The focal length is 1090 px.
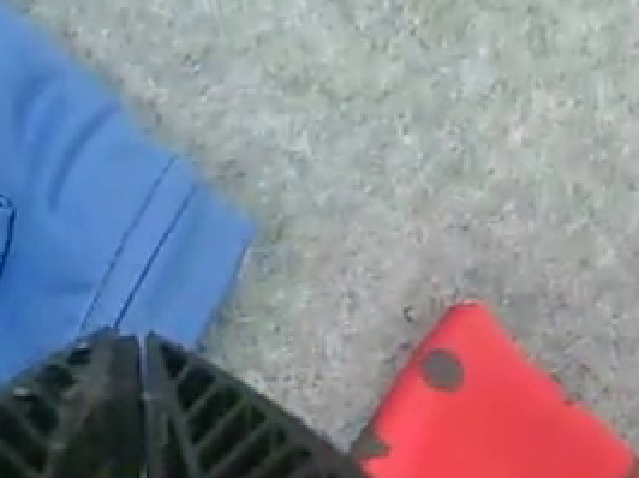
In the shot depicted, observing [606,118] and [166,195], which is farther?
[606,118]

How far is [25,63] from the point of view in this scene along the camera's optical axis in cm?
22.6

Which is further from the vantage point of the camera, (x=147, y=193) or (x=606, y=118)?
(x=606, y=118)

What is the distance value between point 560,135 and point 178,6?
0.097 metres

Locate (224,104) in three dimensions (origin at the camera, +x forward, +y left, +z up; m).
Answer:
(0.242, 0.021, 0.030)

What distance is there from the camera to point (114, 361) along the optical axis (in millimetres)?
127

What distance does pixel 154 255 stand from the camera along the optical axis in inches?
8.87

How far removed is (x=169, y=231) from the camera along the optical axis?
22.5 cm

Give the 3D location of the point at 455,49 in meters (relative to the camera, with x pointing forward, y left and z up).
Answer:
(0.256, -0.031, 0.044)

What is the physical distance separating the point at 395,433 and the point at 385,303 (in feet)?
0.100

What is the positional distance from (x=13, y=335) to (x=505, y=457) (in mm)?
114

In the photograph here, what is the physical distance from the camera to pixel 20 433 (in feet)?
0.362

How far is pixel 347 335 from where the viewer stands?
25.8cm

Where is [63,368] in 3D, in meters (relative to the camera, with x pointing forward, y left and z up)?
(0.121, 0.029, -0.015)

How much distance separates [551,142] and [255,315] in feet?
0.269

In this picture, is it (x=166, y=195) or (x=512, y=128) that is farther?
(x=512, y=128)

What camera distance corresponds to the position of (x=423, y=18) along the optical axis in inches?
9.95

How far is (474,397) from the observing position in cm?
25.1

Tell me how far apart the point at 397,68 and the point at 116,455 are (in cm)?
14.9

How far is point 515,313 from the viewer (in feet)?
0.886

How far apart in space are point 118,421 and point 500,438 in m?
0.147
